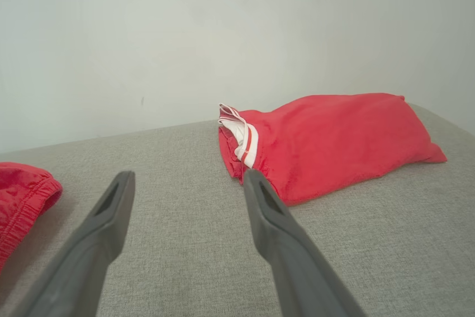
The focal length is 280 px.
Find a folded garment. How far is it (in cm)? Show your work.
Location: (328, 133)
Opposite edges: (223, 158), (430, 138)
Span in pixels = √((430 − 223)² + (158 − 138)²) = 208 px
Real span ≈ 20.5 cm
Distance from the camera = focal length × real span / span in pixels = 280 × 20.5 / 208 = 27.6 cm
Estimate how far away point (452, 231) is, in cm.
19.3
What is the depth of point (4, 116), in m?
0.56
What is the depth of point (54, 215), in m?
0.26
